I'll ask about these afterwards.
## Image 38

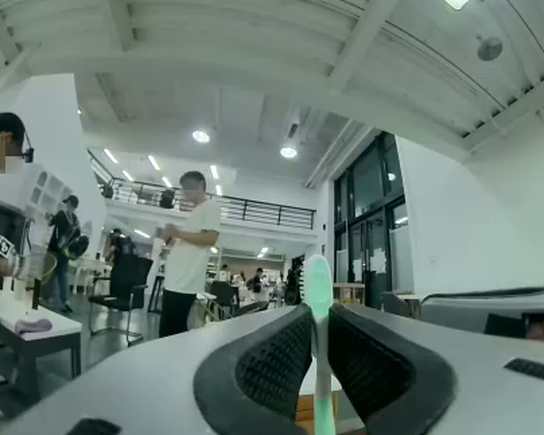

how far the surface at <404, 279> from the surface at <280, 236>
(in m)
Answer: Roughly 4.53 m.
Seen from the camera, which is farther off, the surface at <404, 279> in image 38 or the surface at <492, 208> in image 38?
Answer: The surface at <404, 279> in image 38.
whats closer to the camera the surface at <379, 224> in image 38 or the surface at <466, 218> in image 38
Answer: The surface at <466, 218> in image 38.
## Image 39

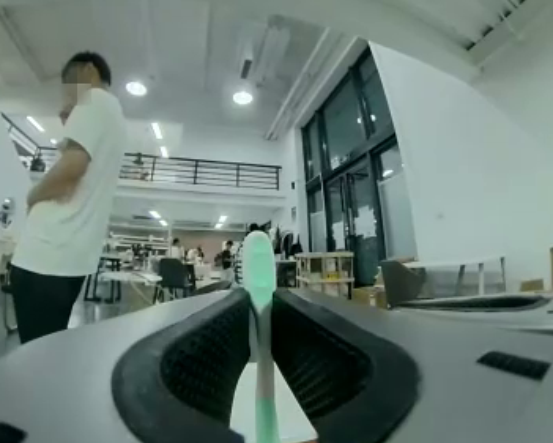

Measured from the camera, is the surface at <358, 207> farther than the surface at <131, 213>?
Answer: No.
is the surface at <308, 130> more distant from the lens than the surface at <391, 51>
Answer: Yes.
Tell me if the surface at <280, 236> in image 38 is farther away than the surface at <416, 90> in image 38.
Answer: Yes.
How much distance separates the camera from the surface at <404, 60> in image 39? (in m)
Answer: Roughly 2.52 m.
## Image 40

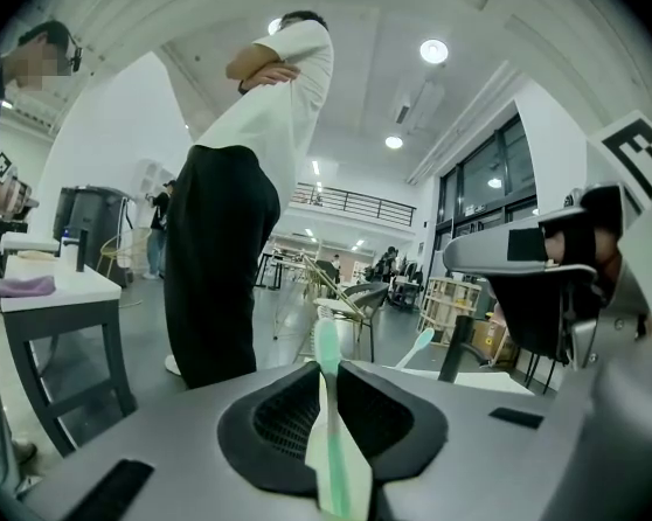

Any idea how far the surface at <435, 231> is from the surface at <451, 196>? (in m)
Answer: Roughly 1.17 m.
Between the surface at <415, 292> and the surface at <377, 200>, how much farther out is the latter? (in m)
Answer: Roughly 1.75 m.
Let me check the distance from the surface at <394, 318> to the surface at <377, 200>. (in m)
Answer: Roughly 4.47 m.
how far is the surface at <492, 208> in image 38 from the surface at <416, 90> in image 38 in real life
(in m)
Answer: Roughly 1.59 m.
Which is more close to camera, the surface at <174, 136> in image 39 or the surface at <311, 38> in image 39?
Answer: The surface at <311, 38> in image 39.
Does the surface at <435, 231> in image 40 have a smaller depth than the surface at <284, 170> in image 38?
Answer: Yes.
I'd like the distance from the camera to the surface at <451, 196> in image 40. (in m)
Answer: Roughly 4.45 m.
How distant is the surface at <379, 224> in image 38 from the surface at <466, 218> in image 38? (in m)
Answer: Roughly 2.31 m.
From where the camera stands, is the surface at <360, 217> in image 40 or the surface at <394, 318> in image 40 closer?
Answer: The surface at <394, 318> in image 40.
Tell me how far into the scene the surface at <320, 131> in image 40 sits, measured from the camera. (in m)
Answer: Roughly 5.62 m.
